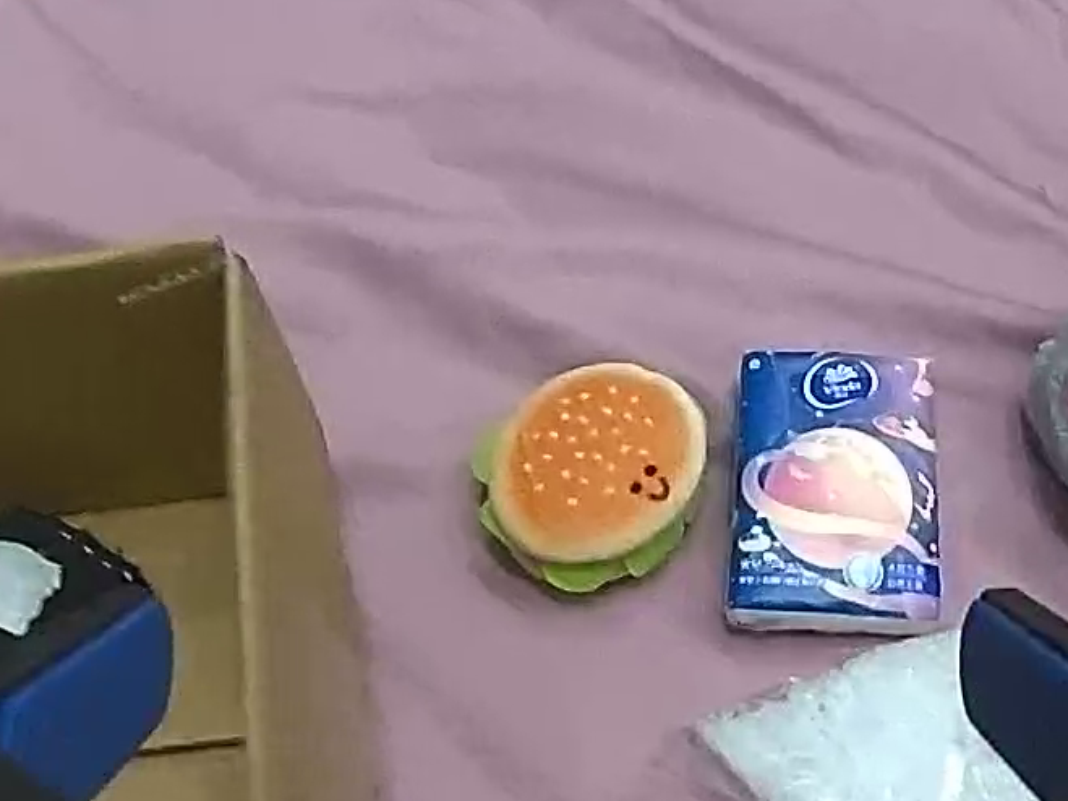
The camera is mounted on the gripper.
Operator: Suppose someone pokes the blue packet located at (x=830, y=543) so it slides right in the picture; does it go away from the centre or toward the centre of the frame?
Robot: away from the centre
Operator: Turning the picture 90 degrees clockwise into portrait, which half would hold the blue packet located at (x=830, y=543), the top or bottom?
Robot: bottom
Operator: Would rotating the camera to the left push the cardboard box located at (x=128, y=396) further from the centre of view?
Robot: no
